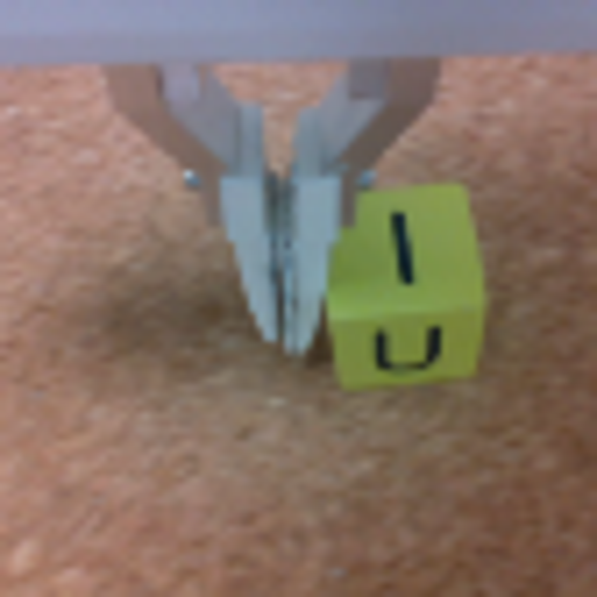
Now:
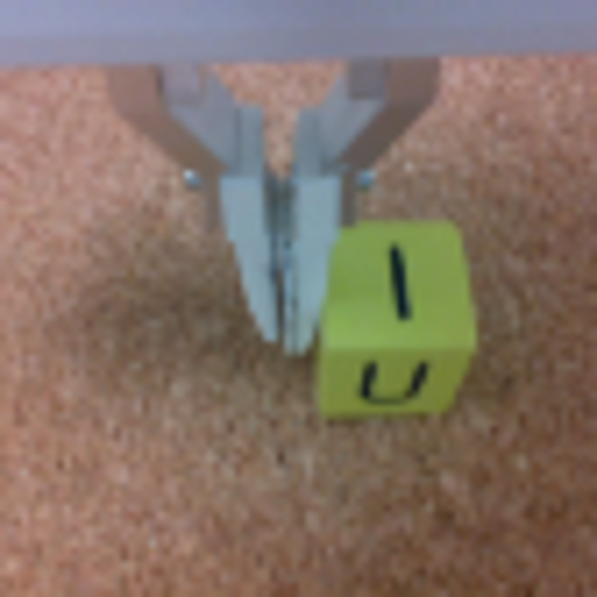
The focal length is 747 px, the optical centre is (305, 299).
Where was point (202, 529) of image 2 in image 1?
[566, 454]
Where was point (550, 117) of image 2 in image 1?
out of view
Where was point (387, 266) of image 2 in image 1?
moved
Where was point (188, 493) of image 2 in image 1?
[545, 418]
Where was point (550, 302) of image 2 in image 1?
out of view
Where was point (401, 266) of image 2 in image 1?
moved
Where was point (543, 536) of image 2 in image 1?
out of view
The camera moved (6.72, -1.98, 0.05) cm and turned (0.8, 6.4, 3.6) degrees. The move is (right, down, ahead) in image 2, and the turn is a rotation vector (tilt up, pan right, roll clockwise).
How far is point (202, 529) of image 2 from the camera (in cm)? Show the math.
In image 1: (566, 454)
Lens distortion: small
With the camera's turn undone = (566, 454) rotated by (-0.8, -6.4, -3.6) degrees = (485, 446)
Parallax in x = 485 − 202 = 283 px
Pixels from centre = 485 − 305 = 180 px
Depth = (focal length × move right − pixels from centre × move ahead) / parallax = (747 × 6.72 − 180 × 0.05) / 283 = (5019.84 − 9) / 283 = 5010.84 / 283 = 17.7 cm
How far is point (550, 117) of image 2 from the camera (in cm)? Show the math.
In image 1: out of view, so can't triangulate
Depth by eye ≈ 24.3 cm
